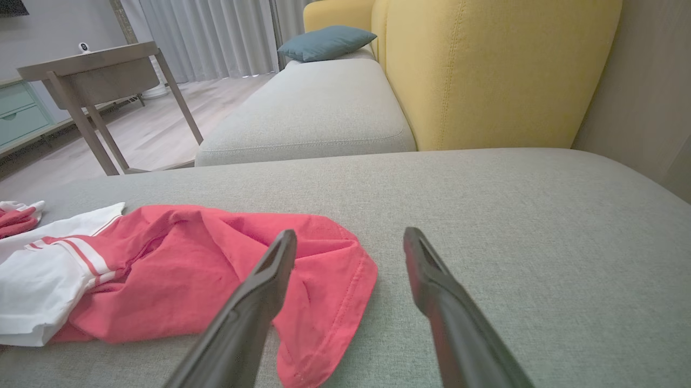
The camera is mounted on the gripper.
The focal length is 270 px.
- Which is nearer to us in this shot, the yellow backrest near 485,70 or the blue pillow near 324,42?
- Should be the yellow backrest.
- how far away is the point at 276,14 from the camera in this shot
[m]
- Around 3.095 m.
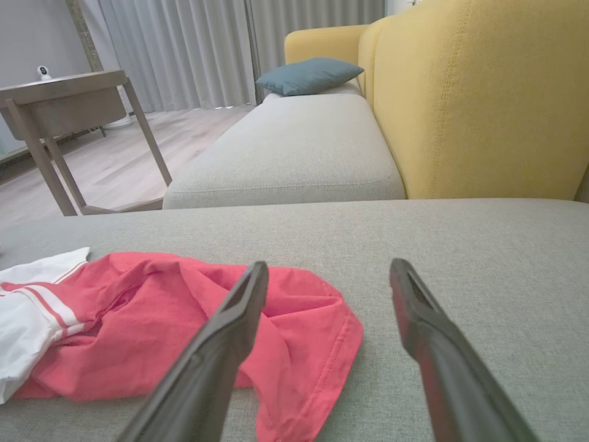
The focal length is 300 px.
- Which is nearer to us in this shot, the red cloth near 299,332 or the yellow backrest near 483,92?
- Should be the red cloth.
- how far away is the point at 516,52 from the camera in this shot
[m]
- Around 0.434 m.
